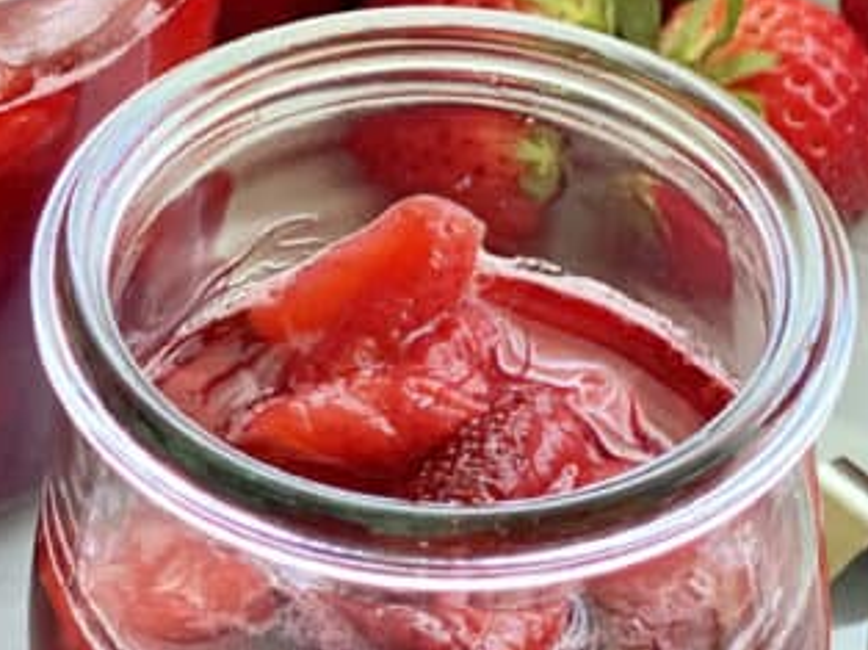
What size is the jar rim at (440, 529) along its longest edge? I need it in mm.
Approximately 70 millimeters.
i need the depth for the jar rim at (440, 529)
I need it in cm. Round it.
36 centimeters.
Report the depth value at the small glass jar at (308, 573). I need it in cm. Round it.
Around 37 centimeters.
